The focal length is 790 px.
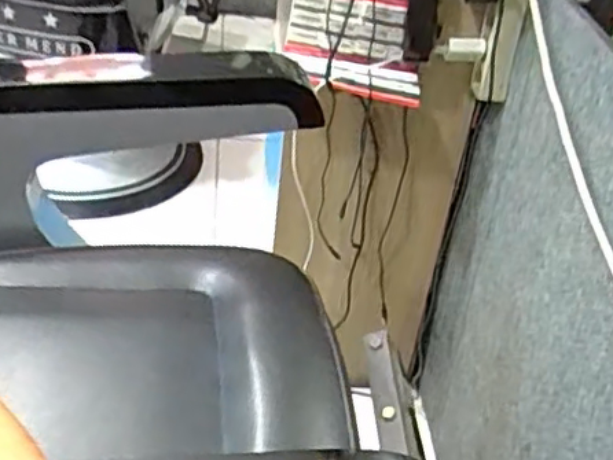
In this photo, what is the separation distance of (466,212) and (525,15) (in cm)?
35.8

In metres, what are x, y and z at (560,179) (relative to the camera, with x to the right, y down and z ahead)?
(0.311, -0.062, 0.971)

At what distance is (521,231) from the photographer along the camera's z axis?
108.5cm

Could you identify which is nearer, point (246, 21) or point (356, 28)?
point (356, 28)

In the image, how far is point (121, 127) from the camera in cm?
85.8

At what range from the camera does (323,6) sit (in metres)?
1.086

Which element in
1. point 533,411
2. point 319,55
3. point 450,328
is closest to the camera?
point 533,411

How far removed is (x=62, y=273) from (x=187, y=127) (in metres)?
0.215

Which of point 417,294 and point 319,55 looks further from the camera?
point 417,294

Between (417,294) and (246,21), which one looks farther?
(246,21)

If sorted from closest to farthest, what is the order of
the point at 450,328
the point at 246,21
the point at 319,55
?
the point at 319,55
the point at 450,328
the point at 246,21

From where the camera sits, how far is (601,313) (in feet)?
2.743

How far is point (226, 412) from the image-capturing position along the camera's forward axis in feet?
2.395

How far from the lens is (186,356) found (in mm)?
786

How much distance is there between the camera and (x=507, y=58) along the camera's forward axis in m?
1.108

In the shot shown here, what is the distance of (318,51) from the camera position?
1.117 metres

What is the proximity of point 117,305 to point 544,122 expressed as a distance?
0.575 m

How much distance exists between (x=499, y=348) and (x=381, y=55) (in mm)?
455

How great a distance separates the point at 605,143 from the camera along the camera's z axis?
0.836m

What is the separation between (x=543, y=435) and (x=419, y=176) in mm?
474

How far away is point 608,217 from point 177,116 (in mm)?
465

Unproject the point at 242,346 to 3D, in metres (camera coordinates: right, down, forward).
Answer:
(-0.064, 0.116, 0.789)

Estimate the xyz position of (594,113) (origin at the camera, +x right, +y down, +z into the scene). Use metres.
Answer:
(0.314, -0.127, 0.863)
